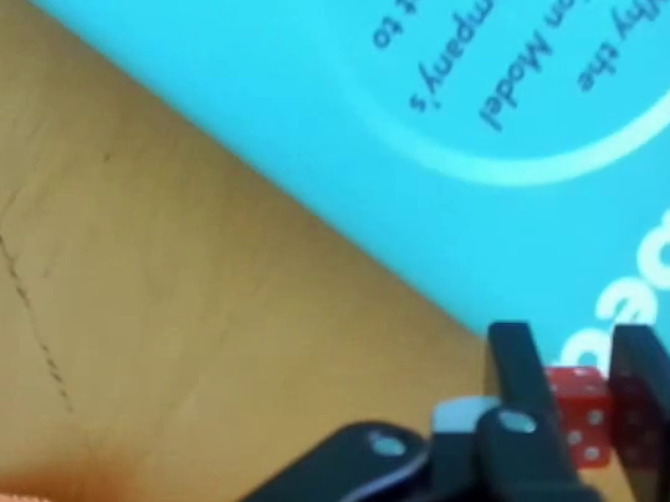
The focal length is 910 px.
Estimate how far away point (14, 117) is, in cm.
23.8
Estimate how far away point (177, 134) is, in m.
0.245
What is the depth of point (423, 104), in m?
0.225
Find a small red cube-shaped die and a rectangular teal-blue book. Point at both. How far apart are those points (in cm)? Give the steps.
Small red cube-shaped die: pixel (577, 383), depth ≈ 16.6 cm
Rectangular teal-blue book: pixel (610, 66), depth ≈ 22.8 cm
Gap across the image ≈ 7.6 cm
Depth gap = 22.8 - 16.6 = 6.2 cm
Total distance = √(gap across the image² + depth gap²) = √(7.6² + 6.2²) = 9.8 cm
